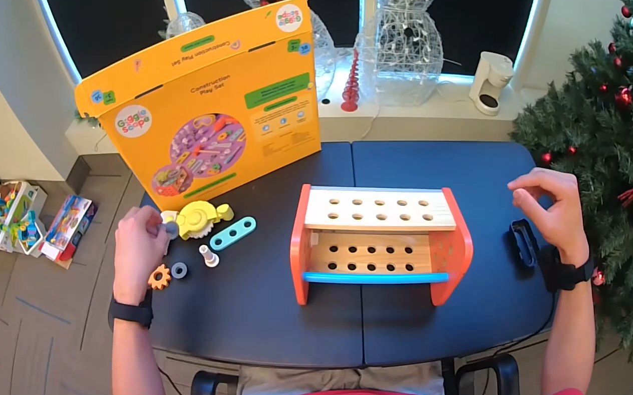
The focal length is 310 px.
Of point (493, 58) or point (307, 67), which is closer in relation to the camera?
point (307, 67)

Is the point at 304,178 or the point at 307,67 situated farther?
the point at 304,178

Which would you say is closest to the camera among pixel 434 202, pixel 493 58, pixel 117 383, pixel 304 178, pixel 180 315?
pixel 117 383

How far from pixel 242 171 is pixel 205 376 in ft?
1.369

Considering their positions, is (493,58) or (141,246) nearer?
(141,246)

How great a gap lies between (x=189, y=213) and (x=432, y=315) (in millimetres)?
501

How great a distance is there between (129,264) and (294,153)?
419mm

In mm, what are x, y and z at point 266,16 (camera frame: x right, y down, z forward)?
(-77, -280, 414)

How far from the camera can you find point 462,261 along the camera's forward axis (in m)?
0.386

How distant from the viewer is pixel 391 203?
0.464m

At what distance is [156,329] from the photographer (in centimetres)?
49.1

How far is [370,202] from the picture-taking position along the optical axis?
0.469 metres

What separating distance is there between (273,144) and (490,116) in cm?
111.4

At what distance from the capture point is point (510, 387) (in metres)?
0.377

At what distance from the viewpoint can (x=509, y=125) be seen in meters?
1.207

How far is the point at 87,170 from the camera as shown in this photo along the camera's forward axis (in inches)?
58.72

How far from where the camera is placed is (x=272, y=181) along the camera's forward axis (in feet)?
2.195

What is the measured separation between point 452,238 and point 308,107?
1.206 ft

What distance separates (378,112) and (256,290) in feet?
3.206

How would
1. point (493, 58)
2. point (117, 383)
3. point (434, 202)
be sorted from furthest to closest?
point (493, 58)
point (434, 202)
point (117, 383)

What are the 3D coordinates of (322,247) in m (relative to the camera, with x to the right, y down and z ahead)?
(0.012, 0.091, 0.558)

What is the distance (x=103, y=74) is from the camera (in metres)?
0.342

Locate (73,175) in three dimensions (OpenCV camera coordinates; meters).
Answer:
(-1.408, -0.085, 1.377)
